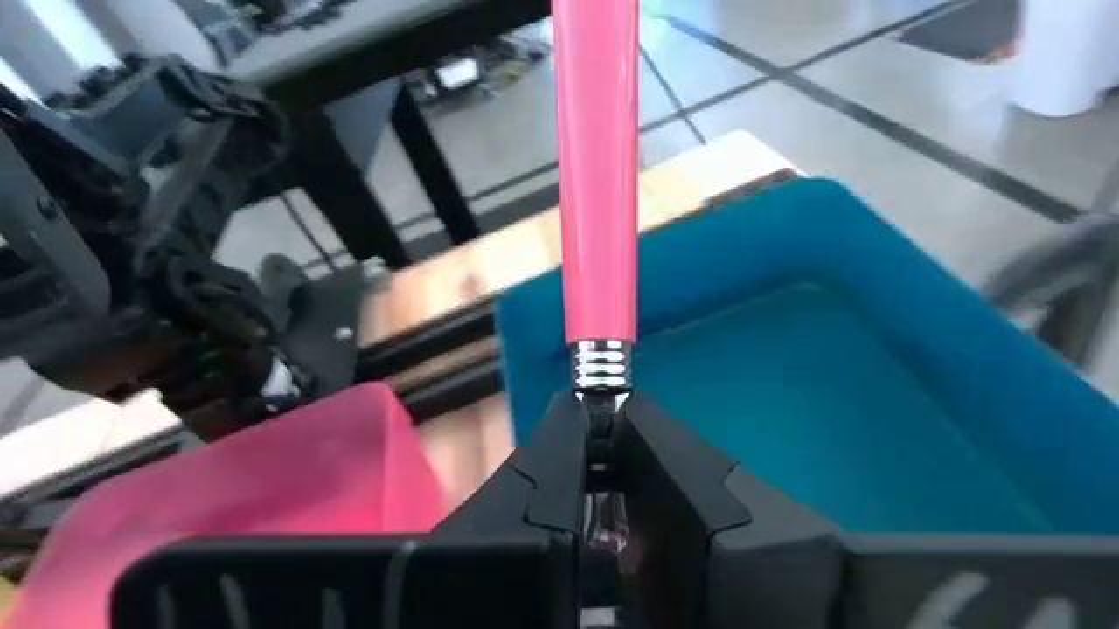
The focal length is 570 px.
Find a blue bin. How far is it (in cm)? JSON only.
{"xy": [840, 350], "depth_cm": 28.0}
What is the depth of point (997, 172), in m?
1.517
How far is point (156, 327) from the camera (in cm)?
26.6
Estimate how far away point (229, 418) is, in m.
0.318
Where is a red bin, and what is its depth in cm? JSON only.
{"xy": [263, 507], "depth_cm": 31.9}
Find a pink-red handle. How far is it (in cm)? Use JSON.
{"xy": [595, 175], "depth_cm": 10.4}
